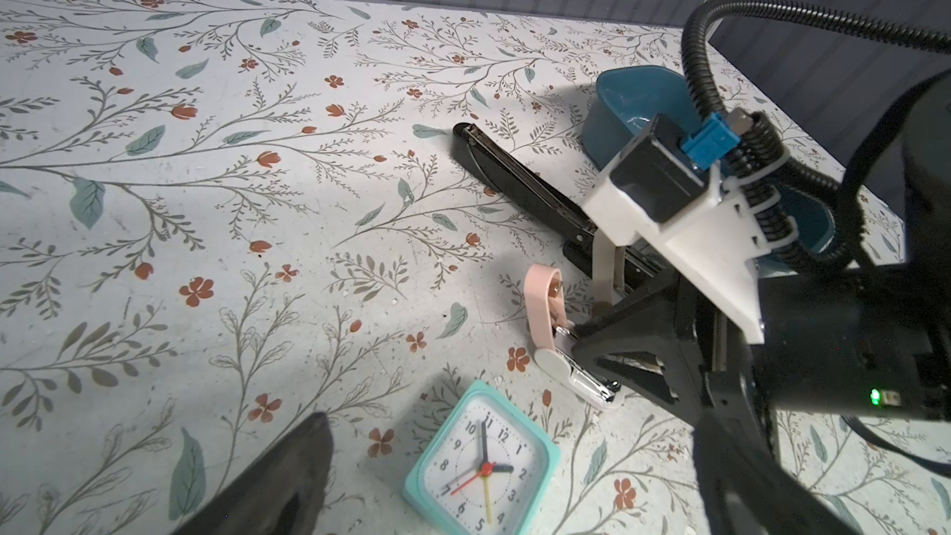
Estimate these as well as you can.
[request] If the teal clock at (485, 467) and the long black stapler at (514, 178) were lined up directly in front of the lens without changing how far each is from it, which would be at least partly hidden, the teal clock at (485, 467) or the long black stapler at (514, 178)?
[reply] the long black stapler
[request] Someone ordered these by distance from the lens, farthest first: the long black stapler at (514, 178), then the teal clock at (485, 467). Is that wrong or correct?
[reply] correct
